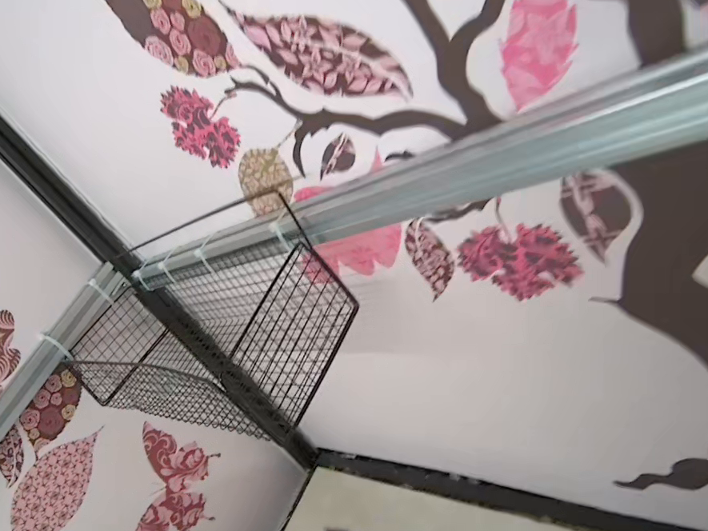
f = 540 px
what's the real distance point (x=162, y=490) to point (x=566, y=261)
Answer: about 59.3 cm
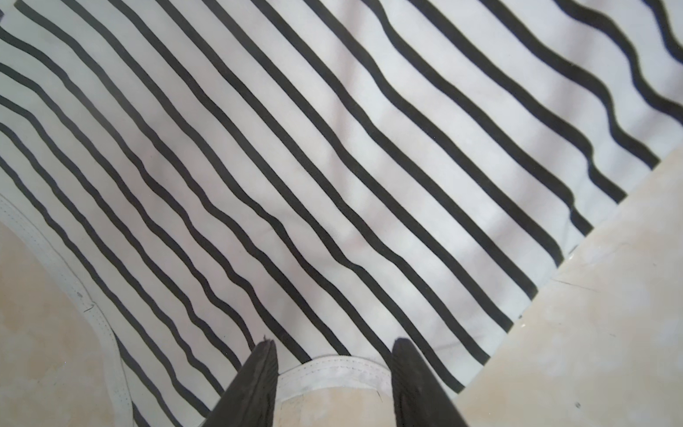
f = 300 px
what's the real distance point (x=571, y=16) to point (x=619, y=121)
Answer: about 4.8 cm
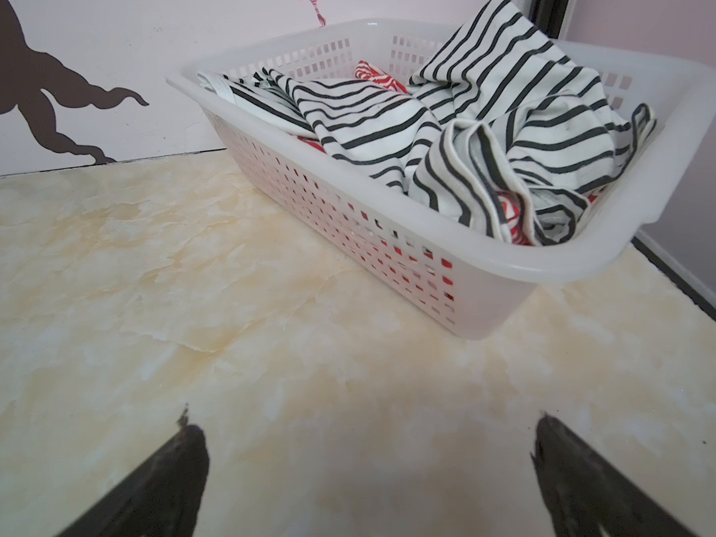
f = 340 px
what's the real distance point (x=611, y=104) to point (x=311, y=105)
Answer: about 24.1 cm
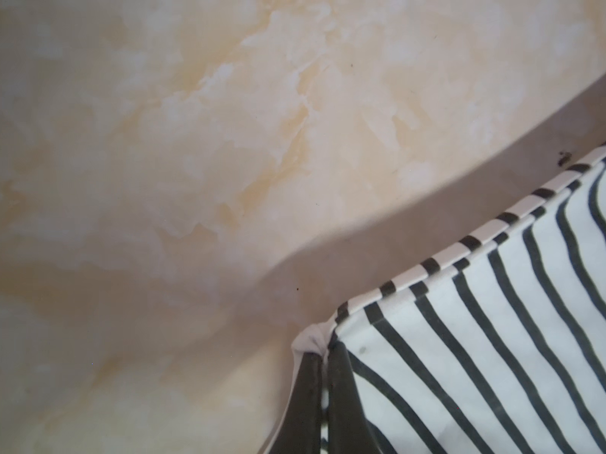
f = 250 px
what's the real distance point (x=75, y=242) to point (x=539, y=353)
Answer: about 21.3 cm
